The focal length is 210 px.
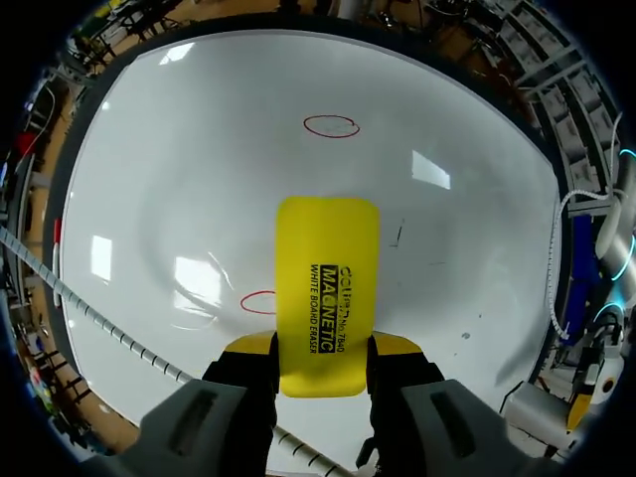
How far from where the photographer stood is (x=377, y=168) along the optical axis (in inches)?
6.51

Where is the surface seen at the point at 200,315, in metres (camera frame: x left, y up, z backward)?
(0.102, -0.060, -0.146)

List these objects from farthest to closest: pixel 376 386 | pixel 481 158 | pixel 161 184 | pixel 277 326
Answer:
pixel 481 158
pixel 161 184
pixel 277 326
pixel 376 386

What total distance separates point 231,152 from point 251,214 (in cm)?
5.8

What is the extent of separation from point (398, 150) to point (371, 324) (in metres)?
0.152

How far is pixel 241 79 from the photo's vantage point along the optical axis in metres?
0.154

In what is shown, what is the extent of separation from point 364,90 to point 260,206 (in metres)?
0.153

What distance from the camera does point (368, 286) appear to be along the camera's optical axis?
90 millimetres

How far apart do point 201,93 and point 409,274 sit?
0.892ft

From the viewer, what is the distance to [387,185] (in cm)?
16.6

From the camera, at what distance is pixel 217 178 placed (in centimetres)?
15.1

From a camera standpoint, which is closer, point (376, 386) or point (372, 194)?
point (376, 386)

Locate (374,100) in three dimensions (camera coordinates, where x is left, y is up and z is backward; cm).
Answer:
(-5.0, 14.0, -16.8)

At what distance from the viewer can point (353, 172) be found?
0.535ft

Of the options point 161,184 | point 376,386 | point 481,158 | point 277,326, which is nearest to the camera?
point 376,386

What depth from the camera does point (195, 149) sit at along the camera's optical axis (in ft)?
0.486

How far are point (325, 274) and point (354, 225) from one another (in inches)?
0.98

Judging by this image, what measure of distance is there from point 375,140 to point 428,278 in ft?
0.433

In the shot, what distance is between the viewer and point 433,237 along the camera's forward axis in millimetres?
170

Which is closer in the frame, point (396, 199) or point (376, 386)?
point (376, 386)

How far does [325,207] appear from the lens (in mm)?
90

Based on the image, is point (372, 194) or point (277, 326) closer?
point (277, 326)

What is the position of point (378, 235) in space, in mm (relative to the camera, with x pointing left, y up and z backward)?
(-25, 4, -93)
